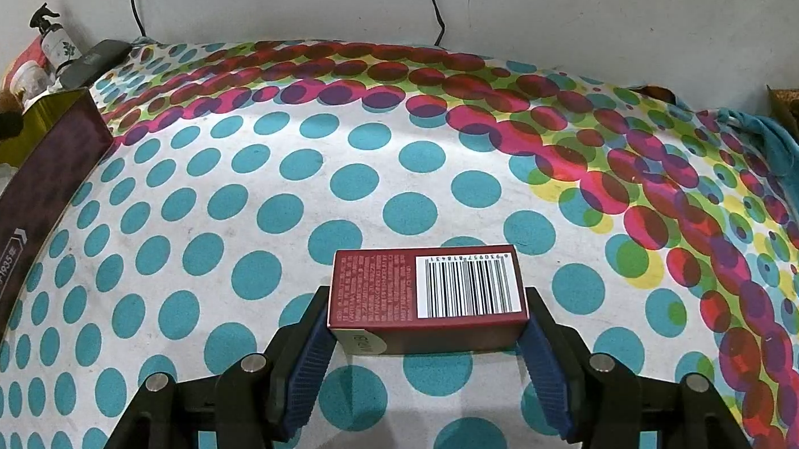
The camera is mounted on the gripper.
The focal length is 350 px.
the red box at (442, 299) measured length (millimetres): 61
nearest pick (the red box at (442, 299), the polka-dot cloth): red box
